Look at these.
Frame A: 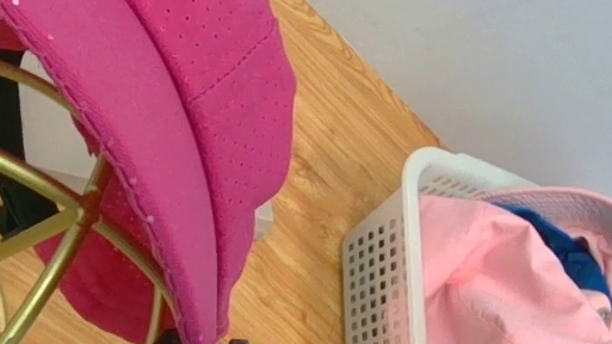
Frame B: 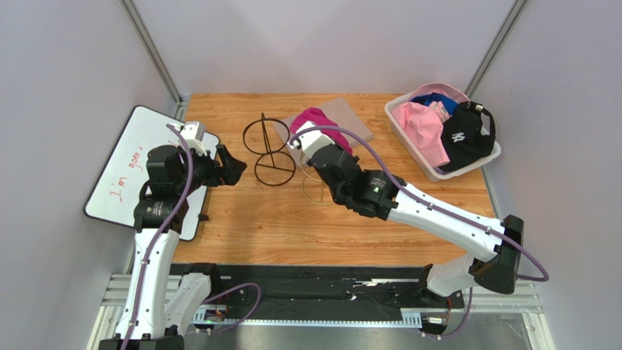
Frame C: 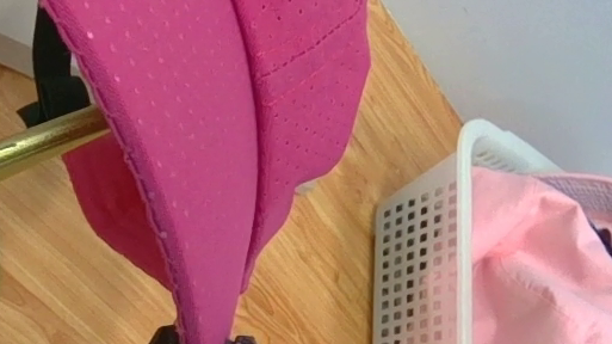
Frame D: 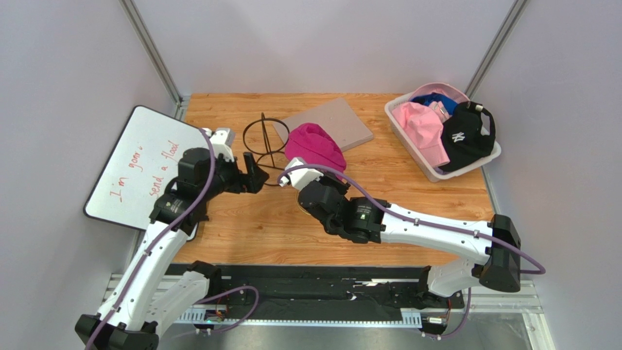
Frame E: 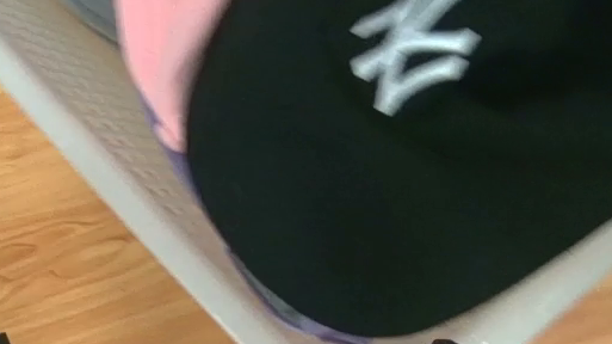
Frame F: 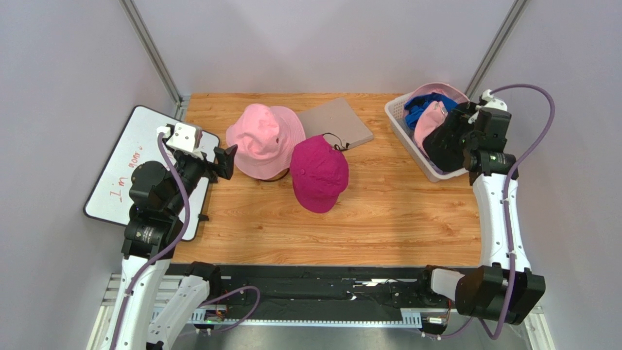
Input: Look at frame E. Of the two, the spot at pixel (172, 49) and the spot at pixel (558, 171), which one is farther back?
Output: The more distant is the spot at pixel (172, 49).
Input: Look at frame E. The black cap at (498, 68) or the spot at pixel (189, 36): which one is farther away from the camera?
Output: I think the spot at pixel (189, 36).
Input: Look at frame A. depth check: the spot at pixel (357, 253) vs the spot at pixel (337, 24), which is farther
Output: The spot at pixel (337, 24) is further away.
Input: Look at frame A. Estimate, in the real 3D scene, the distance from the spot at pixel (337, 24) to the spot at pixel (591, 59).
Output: It's about 8.2in.
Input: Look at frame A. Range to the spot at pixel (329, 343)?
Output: Approximately 23.0in.
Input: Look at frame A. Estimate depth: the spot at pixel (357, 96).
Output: The camera is 27.7in from the spot at pixel (357, 96).
